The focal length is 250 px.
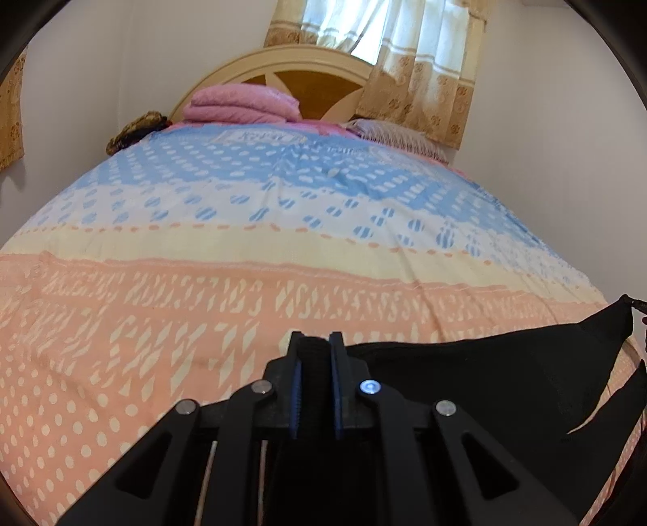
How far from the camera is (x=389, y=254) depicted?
301mm

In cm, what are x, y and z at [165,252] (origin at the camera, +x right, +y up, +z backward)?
(-15.8, 2.6, -22.7)

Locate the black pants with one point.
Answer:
[485,372]

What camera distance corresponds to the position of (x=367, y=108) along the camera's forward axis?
1285mm

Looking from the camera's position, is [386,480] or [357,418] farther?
[357,418]

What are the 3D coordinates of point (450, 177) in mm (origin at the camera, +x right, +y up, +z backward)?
(584, 433, -898)

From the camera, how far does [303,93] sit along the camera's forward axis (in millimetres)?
1228

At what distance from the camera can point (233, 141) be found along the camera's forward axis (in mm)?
644

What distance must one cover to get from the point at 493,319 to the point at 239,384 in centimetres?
28.0

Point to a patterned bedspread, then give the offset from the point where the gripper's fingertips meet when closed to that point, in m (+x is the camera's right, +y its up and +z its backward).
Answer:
(283, 251), offset (-0.034, 0.062, -0.129)

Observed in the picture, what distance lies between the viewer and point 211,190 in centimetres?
34.7

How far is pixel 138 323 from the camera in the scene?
16.1 cm

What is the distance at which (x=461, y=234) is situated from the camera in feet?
1.326

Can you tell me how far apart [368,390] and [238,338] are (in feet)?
0.417

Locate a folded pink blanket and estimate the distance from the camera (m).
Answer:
(243, 102), 0.922 m

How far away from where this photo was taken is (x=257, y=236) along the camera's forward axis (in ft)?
0.888

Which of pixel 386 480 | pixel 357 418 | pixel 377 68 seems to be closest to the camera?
pixel 386 480

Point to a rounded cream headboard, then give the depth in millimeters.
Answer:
(283, 65), 1090 millimeters

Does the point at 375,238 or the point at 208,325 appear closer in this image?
the point at 208,325

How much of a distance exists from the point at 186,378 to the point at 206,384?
1.5 centimetres

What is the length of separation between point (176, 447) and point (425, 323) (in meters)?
0.226
